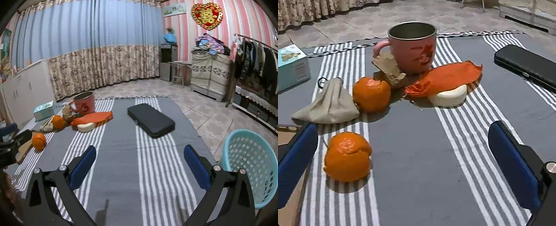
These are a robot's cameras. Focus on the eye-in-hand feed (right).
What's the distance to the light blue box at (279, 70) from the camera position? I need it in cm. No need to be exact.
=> I'd estimate 28 centimetres.
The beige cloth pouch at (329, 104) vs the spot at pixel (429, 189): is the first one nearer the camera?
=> No
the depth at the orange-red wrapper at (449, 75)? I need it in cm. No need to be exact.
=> 30 centimetres, roughly.
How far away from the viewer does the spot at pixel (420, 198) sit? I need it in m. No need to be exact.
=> Roughly 0.19 metres.
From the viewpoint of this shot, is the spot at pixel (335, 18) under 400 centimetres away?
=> Yes
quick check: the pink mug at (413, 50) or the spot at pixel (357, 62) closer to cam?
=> The pink mug at (413, 50) is closer.
